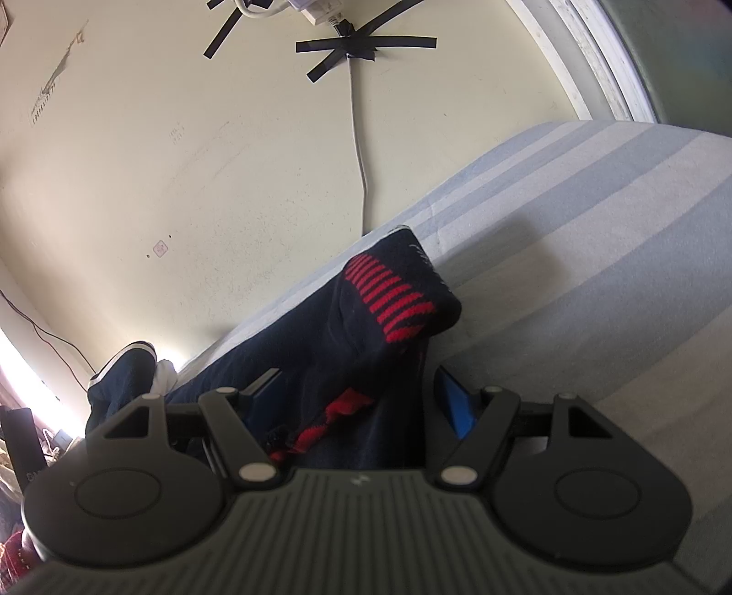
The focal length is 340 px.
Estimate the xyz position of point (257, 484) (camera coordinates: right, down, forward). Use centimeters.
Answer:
(-1.9, 3.4, 5.4)

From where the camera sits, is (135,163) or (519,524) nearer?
(519,524)

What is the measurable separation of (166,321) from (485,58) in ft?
2.32

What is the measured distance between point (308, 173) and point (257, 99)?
0.13 m

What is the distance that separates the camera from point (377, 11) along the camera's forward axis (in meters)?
0.33

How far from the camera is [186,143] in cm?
43.0

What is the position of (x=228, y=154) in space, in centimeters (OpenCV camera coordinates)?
(-19.3, -21.0, 44.2)

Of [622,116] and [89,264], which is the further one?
[89,264]

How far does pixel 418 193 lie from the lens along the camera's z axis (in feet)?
1.52

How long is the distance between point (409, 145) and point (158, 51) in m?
0.41

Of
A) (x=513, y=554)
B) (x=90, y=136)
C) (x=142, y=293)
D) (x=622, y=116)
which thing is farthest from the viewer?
(x=142, y=293)

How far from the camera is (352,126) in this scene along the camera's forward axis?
1.372ft

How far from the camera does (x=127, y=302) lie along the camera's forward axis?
0.59m

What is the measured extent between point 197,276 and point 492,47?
584 millimetres

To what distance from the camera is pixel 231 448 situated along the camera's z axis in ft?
0.21

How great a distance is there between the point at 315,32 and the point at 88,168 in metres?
0.46

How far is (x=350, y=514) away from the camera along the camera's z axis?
47mm

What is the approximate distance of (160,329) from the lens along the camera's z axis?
618mm

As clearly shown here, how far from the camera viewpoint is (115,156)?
1.412ft

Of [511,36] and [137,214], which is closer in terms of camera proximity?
[511,36]

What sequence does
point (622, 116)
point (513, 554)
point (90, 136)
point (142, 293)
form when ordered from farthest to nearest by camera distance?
point (142, 293) > point (90, 136) > point (622, 116) > point (513, 554)

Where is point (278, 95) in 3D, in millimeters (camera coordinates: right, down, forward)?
(-112, -276, 398)

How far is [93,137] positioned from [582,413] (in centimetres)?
69.7
